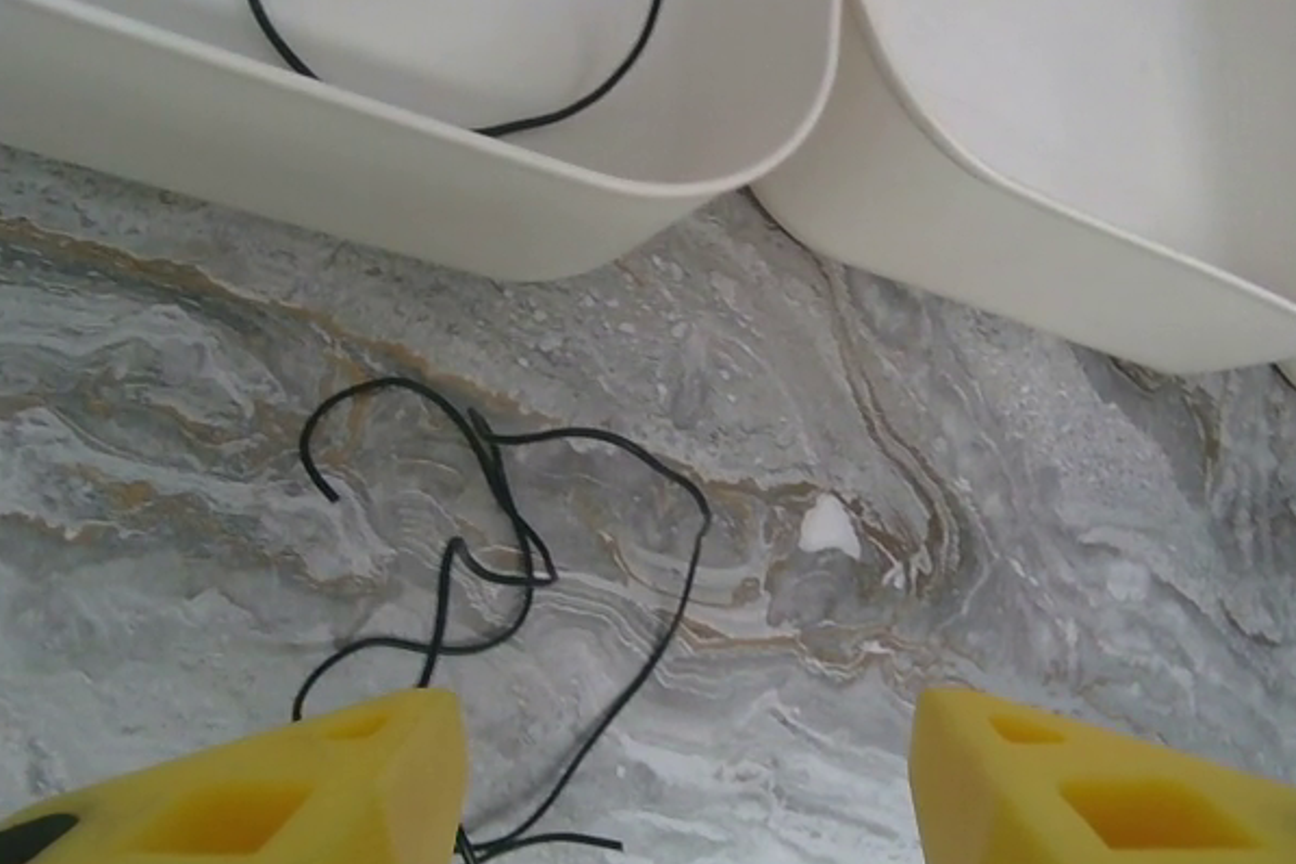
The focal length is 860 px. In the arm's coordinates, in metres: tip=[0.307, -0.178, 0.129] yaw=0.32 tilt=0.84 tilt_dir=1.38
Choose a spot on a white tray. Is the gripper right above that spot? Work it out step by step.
White tray: pixel (122, 61)
Going straight down, the gripper lands at: (443, 690)
Gap right in the image ≈ -0.070 m
Gap up in the image ≈ 0.091 m
Image right, in the arm's axes = (cos(yaw), sin(yaw)) = (cos(0.32), sin(0.32)) = (0.949, 0.315)
Image up, in the arm's axes = (-sin(yaw), cos(yaw)) = (-0.315, 0.949)
Move = gap right * image right + gap up * image up = -0.070 * (0.949, 0.315) + 0.091 * (-0.315, 0.949) = (-0.095, 0.064) m
Goal = tip + move = (0.307, -0.178) + (-0.095, 0.064) = (0.212, -0.114) m
Length of the move = sqrt((-0.095)^2 + 0.064^2) = 0.115 m
Lined up (within 0.02 m)? 0.115 >= 0.02, so no
